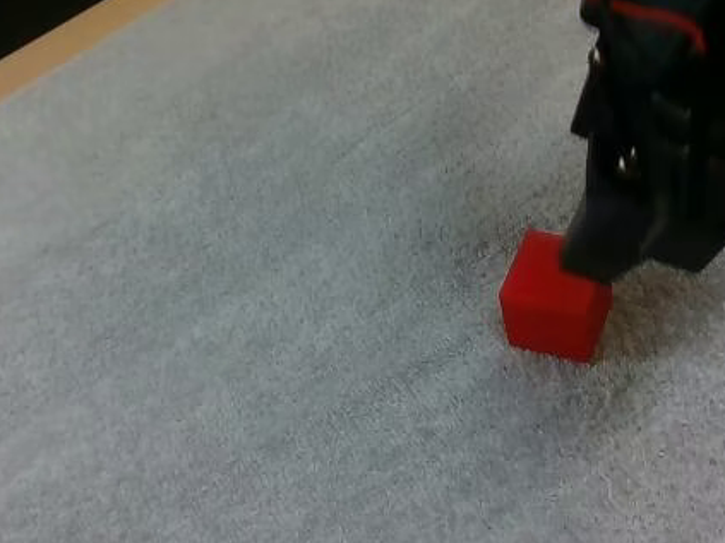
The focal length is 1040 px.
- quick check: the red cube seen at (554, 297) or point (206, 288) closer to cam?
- That's the red cube seen at (554, 297).
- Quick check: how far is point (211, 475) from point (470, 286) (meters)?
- About 0.149m apart.
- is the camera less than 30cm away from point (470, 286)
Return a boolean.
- false
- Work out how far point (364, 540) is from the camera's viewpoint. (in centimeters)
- About 43.1cm.
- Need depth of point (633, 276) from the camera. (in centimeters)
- Roughly 48.1cm from the viewpoint.
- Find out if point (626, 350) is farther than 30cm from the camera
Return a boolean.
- true
